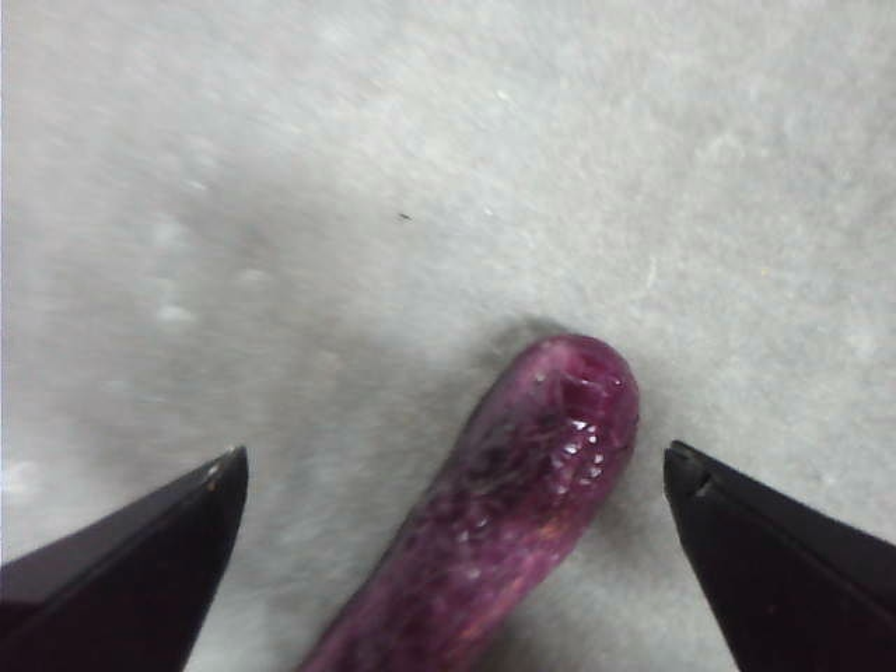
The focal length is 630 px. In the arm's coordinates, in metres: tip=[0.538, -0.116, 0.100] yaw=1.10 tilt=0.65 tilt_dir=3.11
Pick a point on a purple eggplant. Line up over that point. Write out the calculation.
Purple eggplant: pixel (542, 448)
Going straight down, the gripper lands at: (509, 487)
Gap right in the picture ≈ 0.008 m
Gap up in the picture ≈ 0.010 m
Picture right, in the arm's axes = (cos(yaw), sin(yaw)) = (cos(1.10), sin(1.10)) = (0.454, 0.891)
Picture up, in the arm's axes = (-sin(yaw), cos(yaw)) = (-0.891, 0.454)
Move = gap right × picture right + gap up × picture up = 0.008 × (0.454, 0.891) + 0.010 × (-0.891, 0.454) = (-0.005, 0.012) m
Target = tip + move = (0.538, -0.116) + (-0.005, 0.012) = (0.533, -0.104) m
Length of the move = √((-0.005)² + 0.012²) = 0.013 m
Lined up before moving (within 0.02 m)? 0.013 < 0.02, so yes
